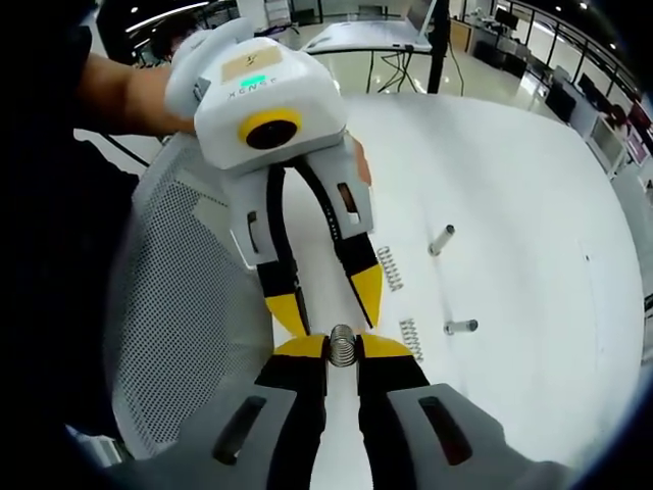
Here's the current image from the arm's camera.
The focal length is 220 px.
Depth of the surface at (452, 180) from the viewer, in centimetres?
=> 29.7 centimetres
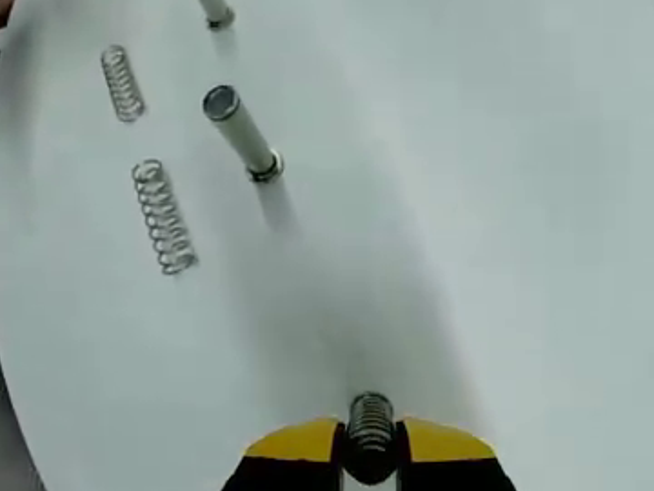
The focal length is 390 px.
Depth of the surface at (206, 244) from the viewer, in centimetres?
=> 16.1 centimetres
